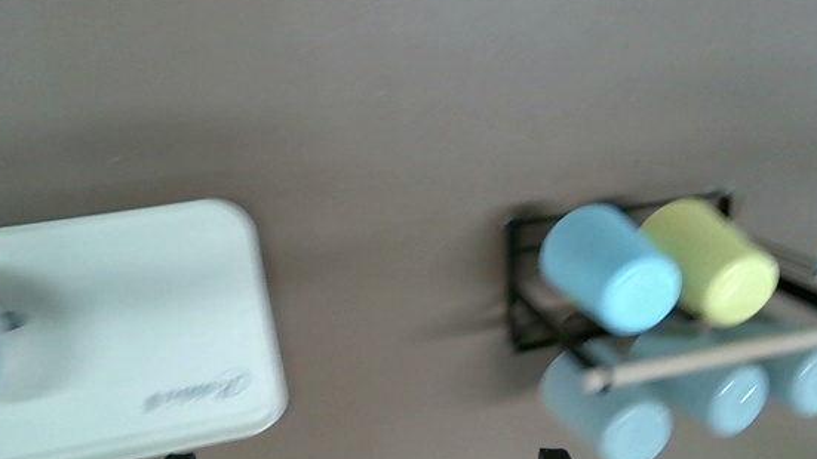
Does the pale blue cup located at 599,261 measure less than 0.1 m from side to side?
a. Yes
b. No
a
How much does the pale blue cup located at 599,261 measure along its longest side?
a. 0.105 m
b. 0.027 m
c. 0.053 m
a
